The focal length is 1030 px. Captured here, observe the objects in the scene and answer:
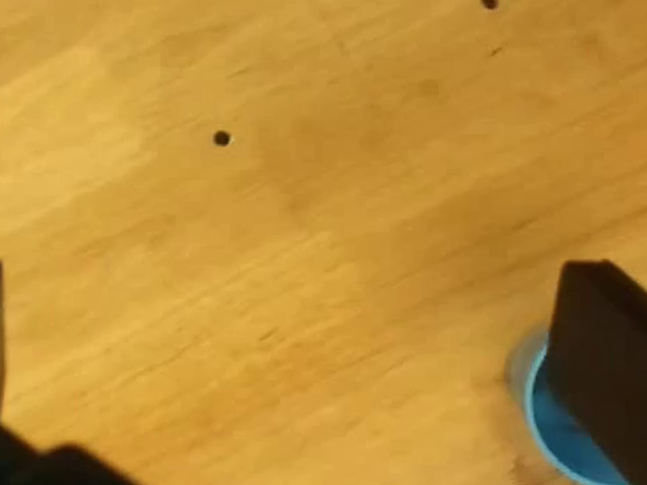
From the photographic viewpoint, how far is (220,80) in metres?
0.56

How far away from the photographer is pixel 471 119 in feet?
1.86

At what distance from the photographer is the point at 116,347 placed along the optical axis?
565 mm

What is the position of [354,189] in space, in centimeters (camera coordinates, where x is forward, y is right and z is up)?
(56.6, 1.5, 2.9)

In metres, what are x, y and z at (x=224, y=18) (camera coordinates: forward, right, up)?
(0.560, -0.054, 0.123)

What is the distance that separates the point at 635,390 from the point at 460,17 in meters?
0.44

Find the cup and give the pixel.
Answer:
(582,447)

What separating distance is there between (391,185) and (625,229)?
0.12 metres

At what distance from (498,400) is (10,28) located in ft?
1.09

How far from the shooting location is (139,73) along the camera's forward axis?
56.0 centimetres

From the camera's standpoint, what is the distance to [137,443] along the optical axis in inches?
22.34

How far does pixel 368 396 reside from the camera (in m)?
0.57

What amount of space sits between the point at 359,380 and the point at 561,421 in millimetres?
99

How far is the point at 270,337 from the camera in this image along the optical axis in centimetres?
56.7

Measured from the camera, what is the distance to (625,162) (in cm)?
56.8
